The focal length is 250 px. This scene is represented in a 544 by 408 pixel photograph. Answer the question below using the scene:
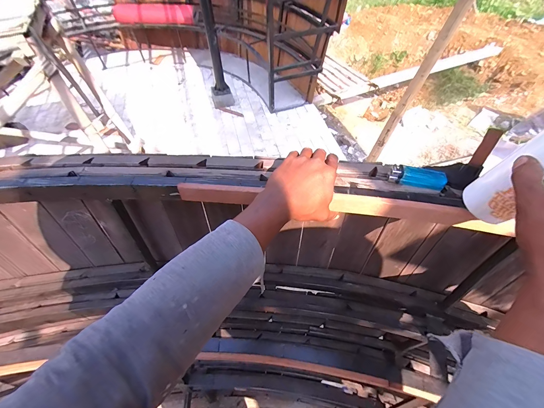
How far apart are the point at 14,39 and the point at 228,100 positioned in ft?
5.100

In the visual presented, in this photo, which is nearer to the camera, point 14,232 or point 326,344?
point 14,232

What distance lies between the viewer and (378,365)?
73.4 centimetres

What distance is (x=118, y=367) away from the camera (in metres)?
0.196

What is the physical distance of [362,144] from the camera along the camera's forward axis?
238.3 cm

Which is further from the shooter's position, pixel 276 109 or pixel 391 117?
pixel 276 109

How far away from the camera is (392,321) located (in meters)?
0.584

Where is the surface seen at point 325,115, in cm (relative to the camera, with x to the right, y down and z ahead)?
(54.6, -90.7, 261.7)

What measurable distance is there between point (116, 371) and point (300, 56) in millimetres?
2867

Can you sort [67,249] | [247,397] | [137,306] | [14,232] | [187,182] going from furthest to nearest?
[247,397] → [67,249] → [14,232] → [187,182] → [137,306]

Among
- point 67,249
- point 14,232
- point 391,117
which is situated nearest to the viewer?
point 14,232

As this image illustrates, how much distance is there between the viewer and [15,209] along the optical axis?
19.09 inches

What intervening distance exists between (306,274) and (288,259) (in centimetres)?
5.7

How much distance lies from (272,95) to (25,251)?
2.126 m

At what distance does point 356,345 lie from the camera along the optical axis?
0.754 metres

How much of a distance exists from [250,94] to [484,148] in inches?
99.21

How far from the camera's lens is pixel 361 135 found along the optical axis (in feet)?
8.127

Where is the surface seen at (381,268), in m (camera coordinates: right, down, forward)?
(0.251, 0.148, 0.584)

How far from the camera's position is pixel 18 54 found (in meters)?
1.080

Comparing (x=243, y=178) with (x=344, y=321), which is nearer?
(x=243, y=178)

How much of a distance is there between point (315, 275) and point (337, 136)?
198.2cm

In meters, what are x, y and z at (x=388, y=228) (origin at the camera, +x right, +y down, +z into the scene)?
(0.229, 0.049, 0.500)

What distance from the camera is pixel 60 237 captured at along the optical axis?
22.05 inches
